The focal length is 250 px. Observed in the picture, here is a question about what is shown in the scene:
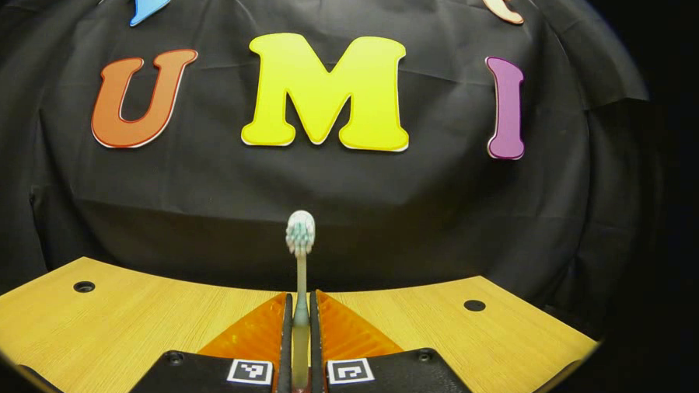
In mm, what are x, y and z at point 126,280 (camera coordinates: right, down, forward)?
(-447, 209, 328)

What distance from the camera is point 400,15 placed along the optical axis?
0.490m

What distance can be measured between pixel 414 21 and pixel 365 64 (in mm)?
259

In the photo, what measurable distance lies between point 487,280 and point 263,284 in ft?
1.777

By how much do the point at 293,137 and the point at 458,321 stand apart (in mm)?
504

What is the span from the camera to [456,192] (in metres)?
0.536

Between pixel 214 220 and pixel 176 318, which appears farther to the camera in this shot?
pixel 214 220

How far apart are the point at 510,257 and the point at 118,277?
0.948 metres

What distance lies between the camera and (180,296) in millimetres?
348

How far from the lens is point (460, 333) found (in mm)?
329

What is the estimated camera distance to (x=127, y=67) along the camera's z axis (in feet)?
1.113

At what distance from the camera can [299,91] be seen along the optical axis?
45.0 cm

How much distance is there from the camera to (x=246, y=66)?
427mm

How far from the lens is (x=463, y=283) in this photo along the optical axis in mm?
532

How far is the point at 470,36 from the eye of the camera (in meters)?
0.536

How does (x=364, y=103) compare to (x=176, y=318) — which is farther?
(x=364, y=103)

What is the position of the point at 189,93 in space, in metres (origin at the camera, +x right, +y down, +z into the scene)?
(-0.329, -0.252, 0.403)

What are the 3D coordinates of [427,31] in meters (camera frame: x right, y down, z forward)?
(0.236, -0.491, 0.505)

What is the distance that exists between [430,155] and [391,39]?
332 millimetres

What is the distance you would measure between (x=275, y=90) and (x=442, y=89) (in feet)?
1.256
